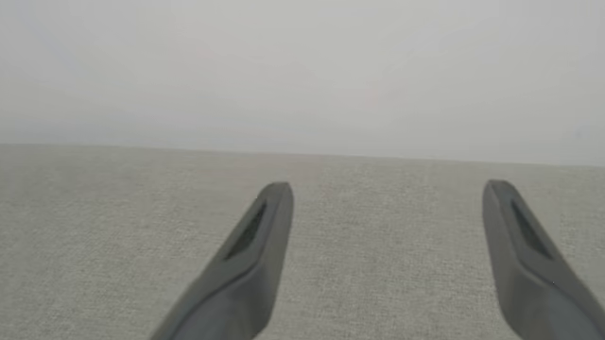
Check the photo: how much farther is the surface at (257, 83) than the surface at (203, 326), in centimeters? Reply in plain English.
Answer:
It's 47.9 cm farther away.
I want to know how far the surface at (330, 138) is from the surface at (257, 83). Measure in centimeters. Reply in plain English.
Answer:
Just about 10.9 cm.
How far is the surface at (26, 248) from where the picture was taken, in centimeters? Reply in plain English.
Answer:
I'd estimate 37.0 cm.
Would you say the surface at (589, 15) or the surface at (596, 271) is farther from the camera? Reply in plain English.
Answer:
The farther one is the surface at (589, 15).
